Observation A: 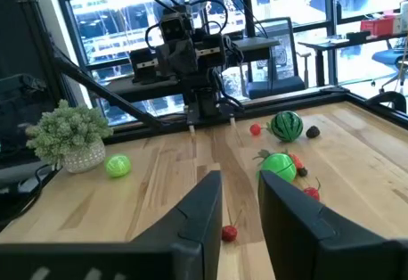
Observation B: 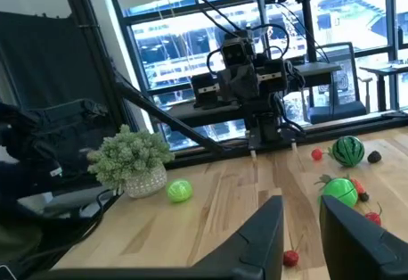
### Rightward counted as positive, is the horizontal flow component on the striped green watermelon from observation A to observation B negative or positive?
positive

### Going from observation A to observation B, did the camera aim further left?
yes

